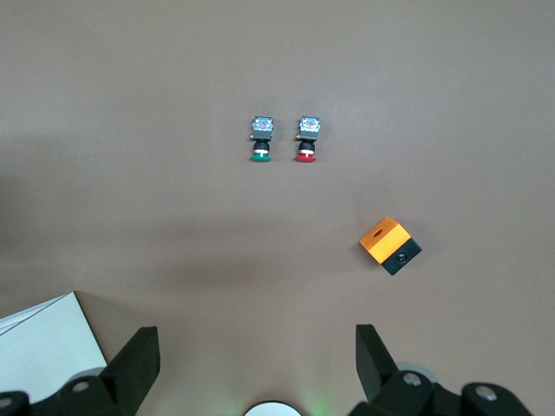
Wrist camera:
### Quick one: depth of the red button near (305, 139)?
615 millimetres

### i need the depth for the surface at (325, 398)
714 millimetres

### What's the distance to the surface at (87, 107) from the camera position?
630 millimetres

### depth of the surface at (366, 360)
134 millimetres

